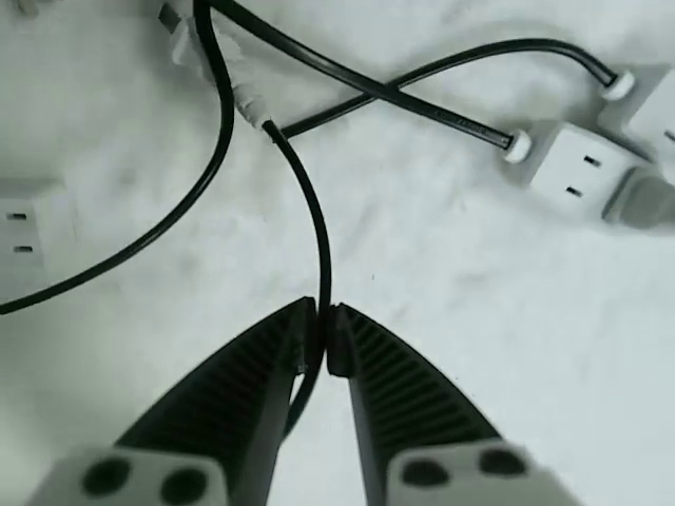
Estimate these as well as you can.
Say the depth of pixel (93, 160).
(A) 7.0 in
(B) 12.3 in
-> (A) 7.0 in
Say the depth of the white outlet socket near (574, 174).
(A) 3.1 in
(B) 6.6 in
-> (B) 6.6 in
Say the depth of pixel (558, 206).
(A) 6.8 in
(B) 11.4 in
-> (A) 6.8 in
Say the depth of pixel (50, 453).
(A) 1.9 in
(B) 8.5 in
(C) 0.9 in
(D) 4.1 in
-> (B) 8.5 in
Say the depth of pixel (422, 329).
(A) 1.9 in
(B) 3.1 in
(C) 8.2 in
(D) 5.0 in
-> (C) 8.2 in
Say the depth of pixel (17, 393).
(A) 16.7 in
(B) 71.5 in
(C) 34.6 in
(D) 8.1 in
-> (D) 8.1 in
